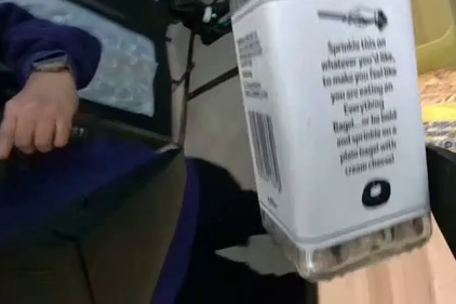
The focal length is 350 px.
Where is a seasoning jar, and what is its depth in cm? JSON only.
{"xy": [323, 21], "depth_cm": 8.3}
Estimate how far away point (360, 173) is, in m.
0.09
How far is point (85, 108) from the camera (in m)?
2.04
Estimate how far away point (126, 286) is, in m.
0.07
